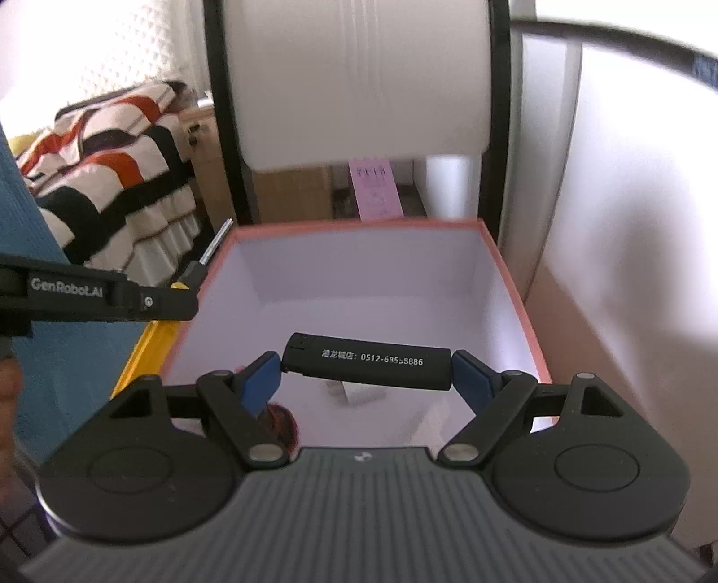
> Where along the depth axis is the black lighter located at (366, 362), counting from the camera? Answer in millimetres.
Its depth is about 148 millimetres.
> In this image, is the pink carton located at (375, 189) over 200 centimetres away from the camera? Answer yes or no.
No.
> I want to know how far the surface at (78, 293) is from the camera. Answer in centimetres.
Looks like 9.2 centimetres.
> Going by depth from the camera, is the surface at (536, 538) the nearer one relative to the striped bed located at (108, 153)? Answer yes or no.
Yes.
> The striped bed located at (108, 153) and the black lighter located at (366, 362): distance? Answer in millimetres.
~937 millimetres
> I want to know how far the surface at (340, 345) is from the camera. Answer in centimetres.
Around 15.4 centimetres.
